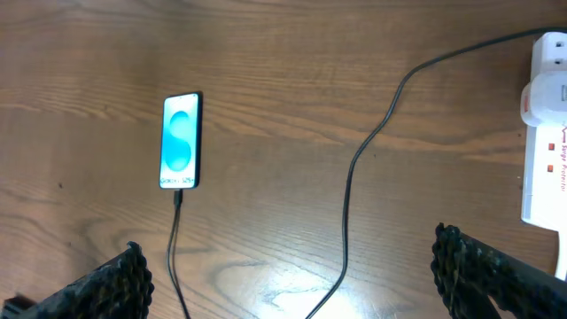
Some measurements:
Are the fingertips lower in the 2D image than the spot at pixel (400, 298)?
No.
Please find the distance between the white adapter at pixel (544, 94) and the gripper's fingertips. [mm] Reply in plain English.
The gap between the jaw tips and the white adapter at pixel (544, 94) is about 321 millimetres.
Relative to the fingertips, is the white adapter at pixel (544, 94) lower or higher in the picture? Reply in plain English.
The white adapter at pixel (544, 94) is higher in the picture.
